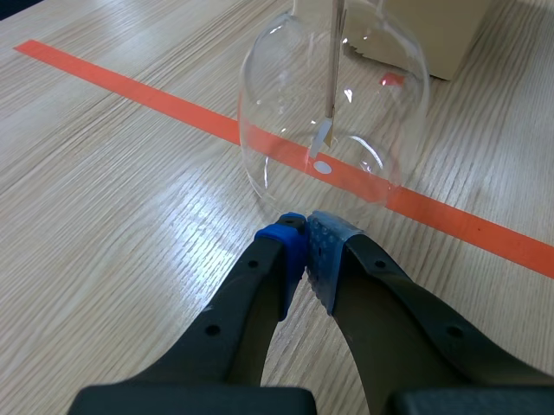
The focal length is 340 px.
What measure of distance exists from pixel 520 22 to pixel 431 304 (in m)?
0.353

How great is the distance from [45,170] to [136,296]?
0.117 meters

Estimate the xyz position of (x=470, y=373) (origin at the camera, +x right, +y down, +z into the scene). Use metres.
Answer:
(0.037, 0.031, 0.065)

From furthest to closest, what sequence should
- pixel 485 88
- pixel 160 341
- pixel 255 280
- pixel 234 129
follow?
pixel 485 88 > pixel 234 129 > pixel 160 341 > pixel 255 280

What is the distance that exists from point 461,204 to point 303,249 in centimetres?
11.5

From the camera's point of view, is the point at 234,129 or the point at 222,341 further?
the point at 234,129

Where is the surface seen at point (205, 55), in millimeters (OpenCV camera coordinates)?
(-64, -137, 290)

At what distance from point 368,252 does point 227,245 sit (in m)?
0.094

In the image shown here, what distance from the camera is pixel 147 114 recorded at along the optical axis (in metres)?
0.248

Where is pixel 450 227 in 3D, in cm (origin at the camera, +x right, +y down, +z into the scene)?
(9.5, 0.7, 18.9)

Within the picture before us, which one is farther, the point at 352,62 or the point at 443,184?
the point at 352,62

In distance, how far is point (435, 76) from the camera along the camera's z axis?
0.264 meters

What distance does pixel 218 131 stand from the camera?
23.6 cm

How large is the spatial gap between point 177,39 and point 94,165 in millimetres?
157

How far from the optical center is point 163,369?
6.7 centimetres

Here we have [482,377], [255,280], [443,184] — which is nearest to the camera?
[482,377]

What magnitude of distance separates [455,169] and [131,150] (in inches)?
8.34

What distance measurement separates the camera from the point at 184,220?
0.639ft

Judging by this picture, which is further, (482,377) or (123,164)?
(123,164)

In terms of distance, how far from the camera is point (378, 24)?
26.1 centimetres

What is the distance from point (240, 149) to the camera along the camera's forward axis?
0.743 feet

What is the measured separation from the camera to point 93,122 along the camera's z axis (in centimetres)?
24.5

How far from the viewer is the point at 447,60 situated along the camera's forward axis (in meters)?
0.250
